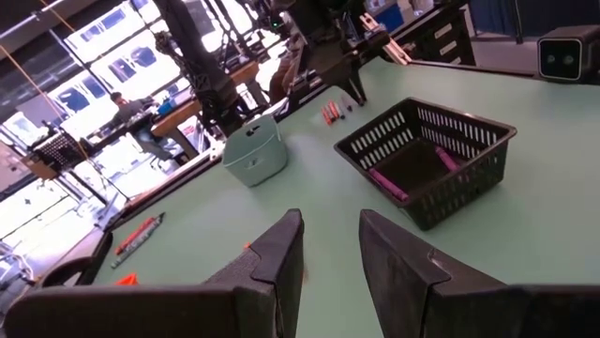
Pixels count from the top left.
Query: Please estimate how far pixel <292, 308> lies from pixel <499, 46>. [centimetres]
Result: 262 cm.
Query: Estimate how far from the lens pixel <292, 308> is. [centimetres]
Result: 8 cm.
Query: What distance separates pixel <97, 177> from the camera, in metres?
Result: 3.17 m.
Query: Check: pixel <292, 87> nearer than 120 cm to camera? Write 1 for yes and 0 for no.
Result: 1
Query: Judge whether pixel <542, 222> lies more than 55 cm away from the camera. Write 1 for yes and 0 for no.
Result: 0
